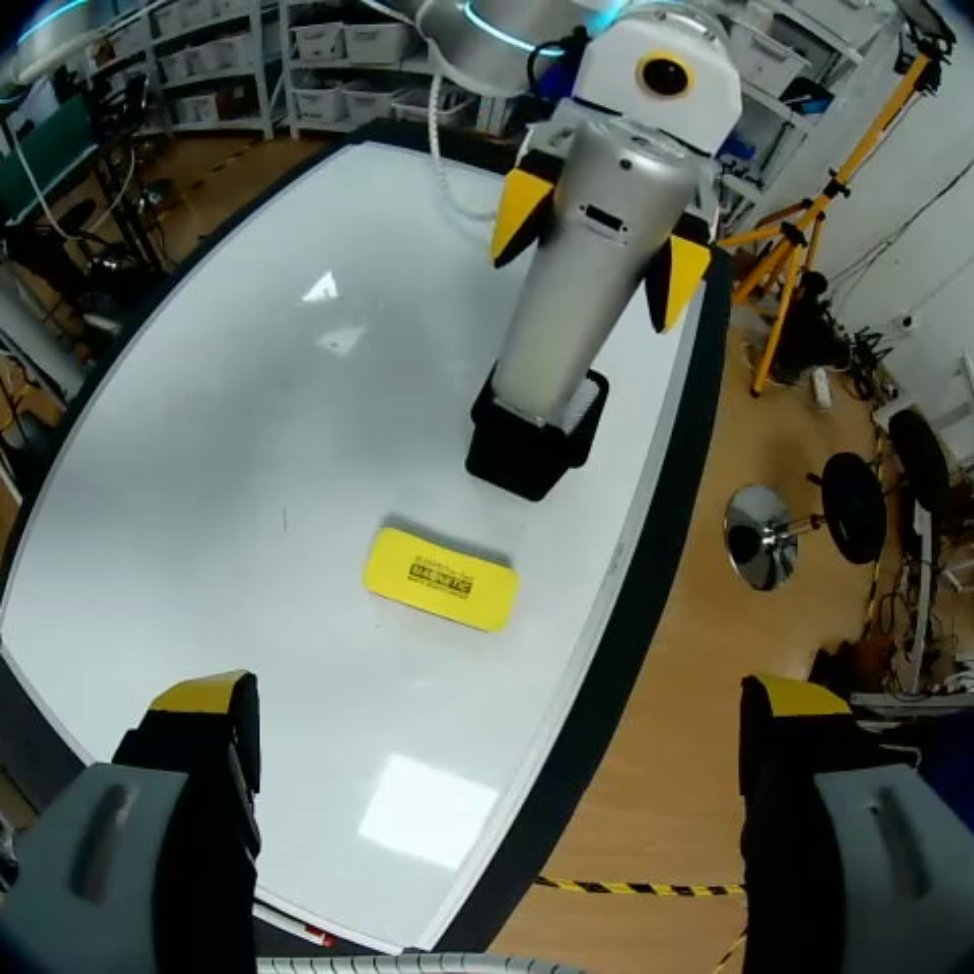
How far does the camera sit from the yellow eraser? (in meters) Return JSON.
=> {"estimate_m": 0.303}
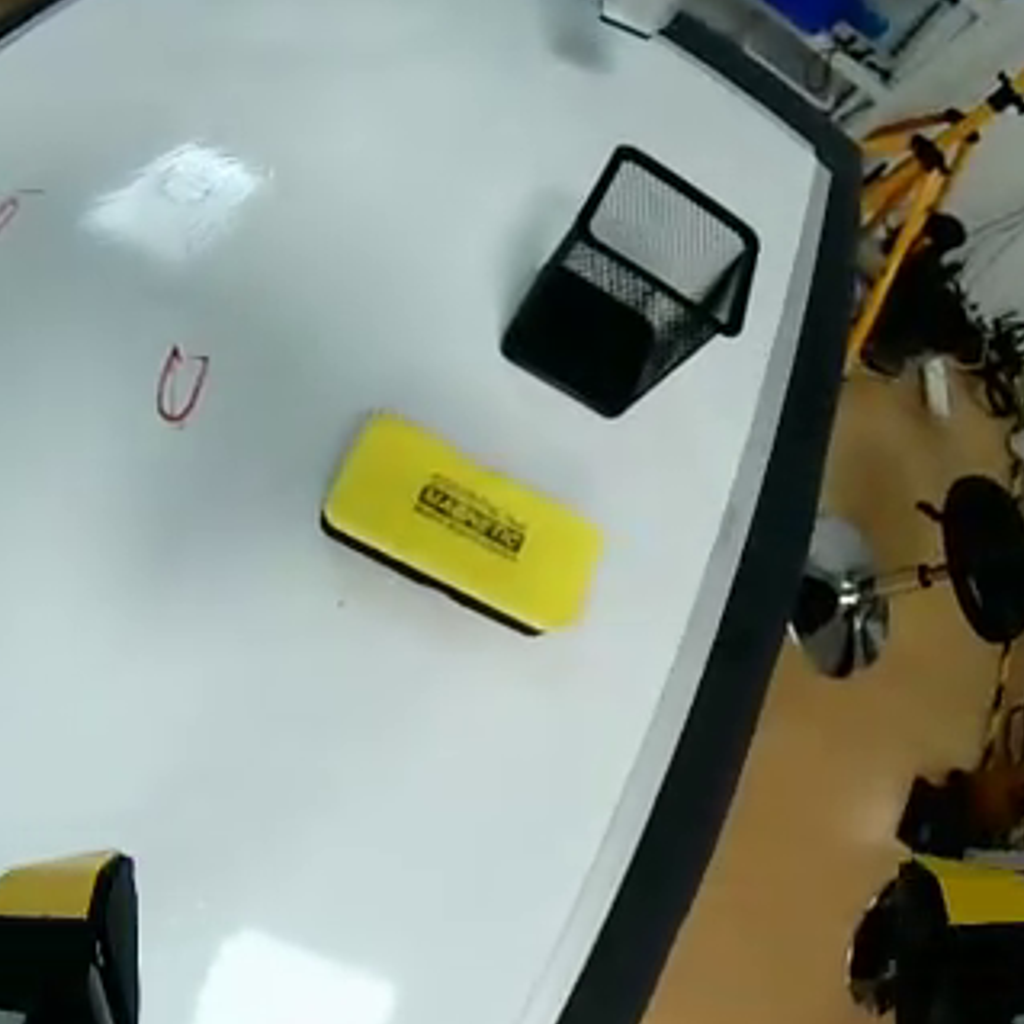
How far does the camera sit from the yellow eraser located at (x=425, y=512)? (in meters) Return JSON.
=> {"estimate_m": 0.262}
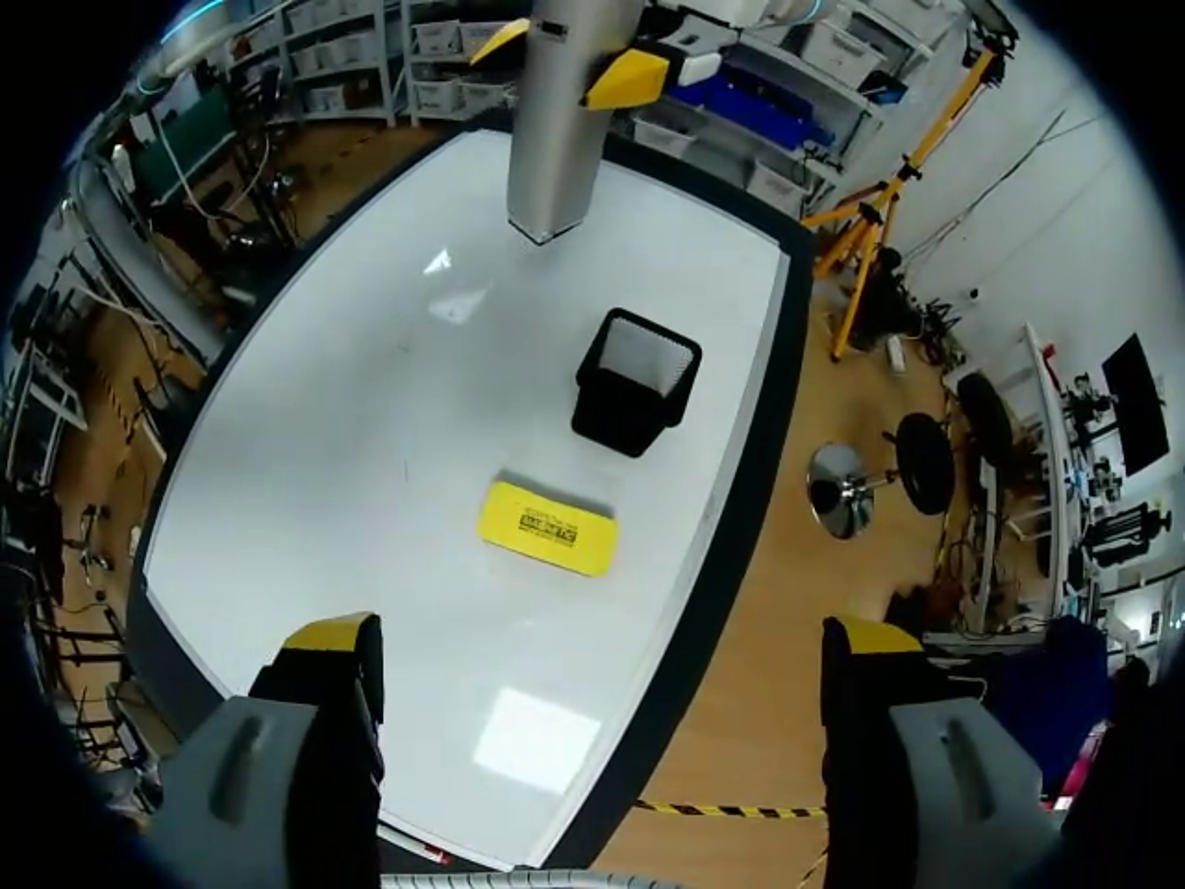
How far does the camera sit from the yellow eraser? (in meters) Return JSON.
=> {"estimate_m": 0.302}
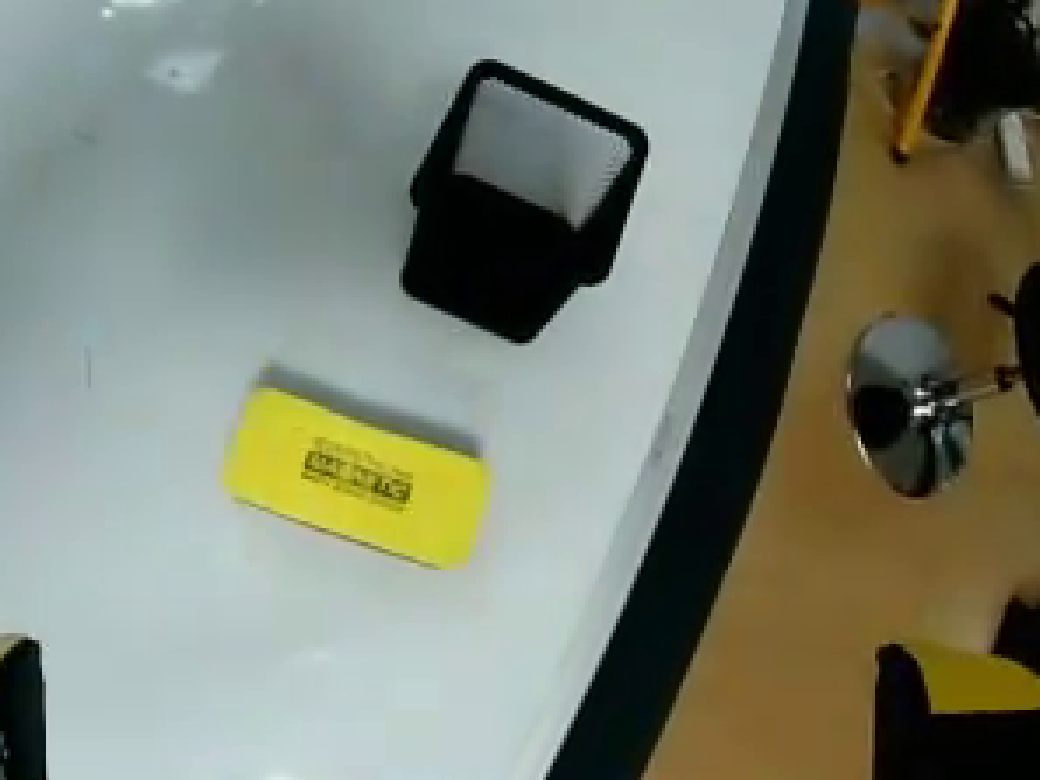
How far does the camera sit from the yellow eraser? (in meters) Return JSON.
=> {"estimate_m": 0.302}
